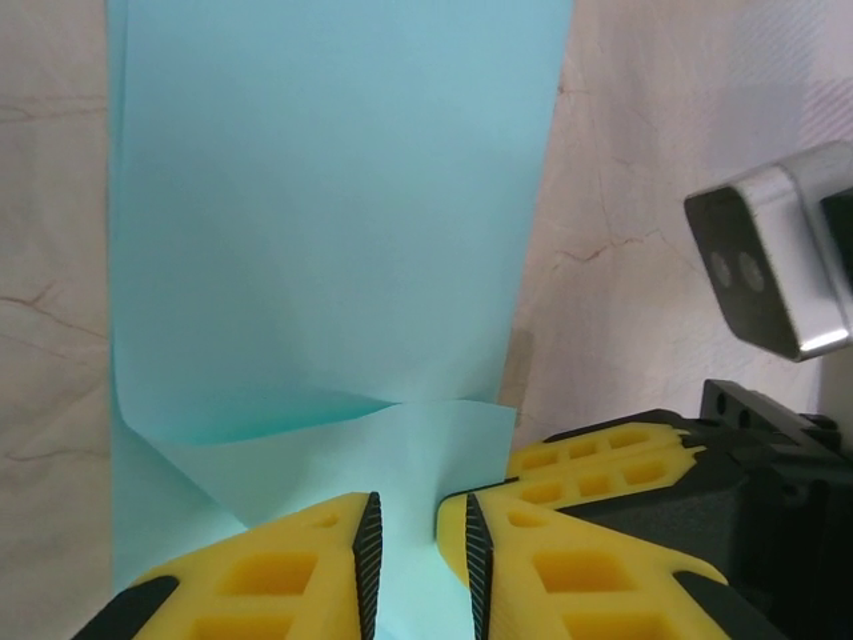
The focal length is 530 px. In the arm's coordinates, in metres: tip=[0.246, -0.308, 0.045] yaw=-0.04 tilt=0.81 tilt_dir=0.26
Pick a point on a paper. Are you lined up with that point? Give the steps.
Paper: at (327, 163)
Spot straight below the gripper: (336, 469)
Gap right in the image ≈ 0.002 m
Gap up in the image ≈ 0.062 m
Image right, in the arm's axes = (cos(yaw), sin(yaw)) = (cos(-0.04), sin(-0.04)) = (0.999, -0.040)
Image up, in the arm's axes = (-sin(yaw), cos(yaw)) = (0.040, 0.999)
Move = gap right × image right + gap up × image up = 0.002 × (0.999, -0.040) + 0.062 × (0.040, 0.999) = (0.004, 0.062) m
Target = tip + move = (0.246, -0.308) + (0.004, 0.062) = (0.250, -0.246) m
Distance to move = √(0.004² + 0.062²) = 0.062 m
Lined up (within 0.02 m)? 0.062 ≥ 0.02, so no
